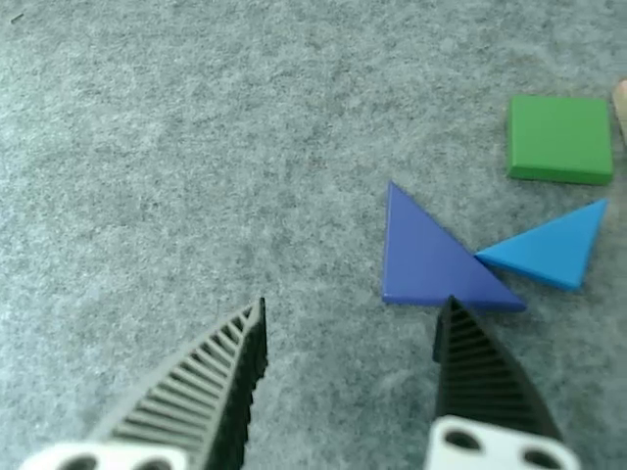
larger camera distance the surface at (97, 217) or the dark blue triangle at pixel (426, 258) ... the surface at (97, 217)
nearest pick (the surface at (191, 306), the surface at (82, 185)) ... the surface at (191, 306)
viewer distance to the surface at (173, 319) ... 162 mm
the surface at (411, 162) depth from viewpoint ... 164 mm
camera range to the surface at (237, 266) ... 163 mm
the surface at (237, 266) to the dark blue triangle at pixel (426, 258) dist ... 67 mm
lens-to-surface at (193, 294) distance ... 163 mm
